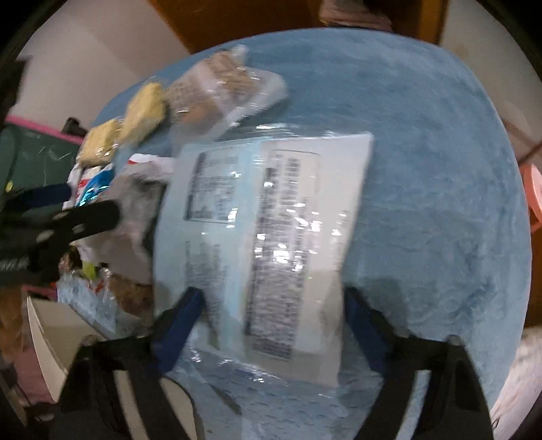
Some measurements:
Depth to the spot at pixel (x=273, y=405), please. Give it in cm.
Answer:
10.9
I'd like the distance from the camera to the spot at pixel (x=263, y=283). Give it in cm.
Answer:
9.6
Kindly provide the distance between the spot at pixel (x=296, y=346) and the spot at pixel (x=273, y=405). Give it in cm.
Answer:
7.0
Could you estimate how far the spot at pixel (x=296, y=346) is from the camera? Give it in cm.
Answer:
9.0
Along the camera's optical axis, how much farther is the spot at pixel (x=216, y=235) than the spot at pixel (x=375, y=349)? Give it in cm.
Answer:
3.7
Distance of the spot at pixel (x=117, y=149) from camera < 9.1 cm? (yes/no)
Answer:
no
